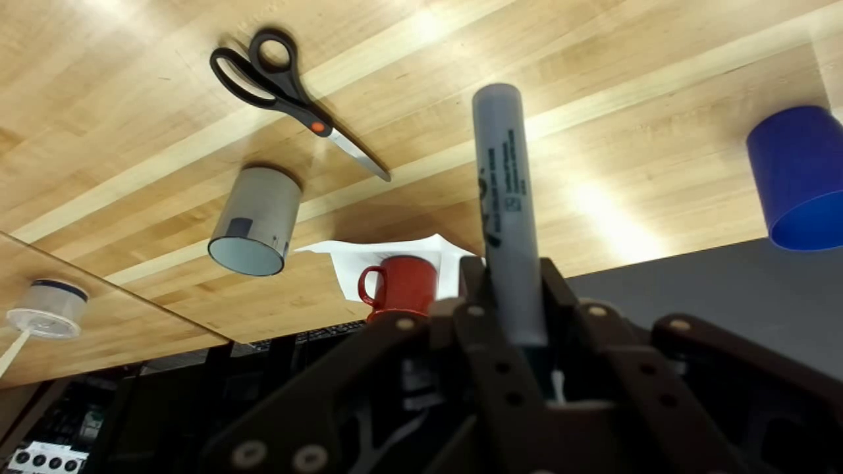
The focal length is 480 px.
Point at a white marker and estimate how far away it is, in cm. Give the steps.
Location: (505, 190)
Edges: (482, 224), (534, 218)
Size in pixels = √((534 − 482)² + (224 − 218)²) = 52 px
True size ≈ 1.7 cm
Distance = focal length × true size ÷ size in pixels = 480 × 1.7 ÷ 52 = 15.7 cm
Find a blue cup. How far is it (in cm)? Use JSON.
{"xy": [793, 164], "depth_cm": 36.6}
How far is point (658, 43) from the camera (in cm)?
35.6
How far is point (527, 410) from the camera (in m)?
0.08
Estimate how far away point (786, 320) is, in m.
1.41
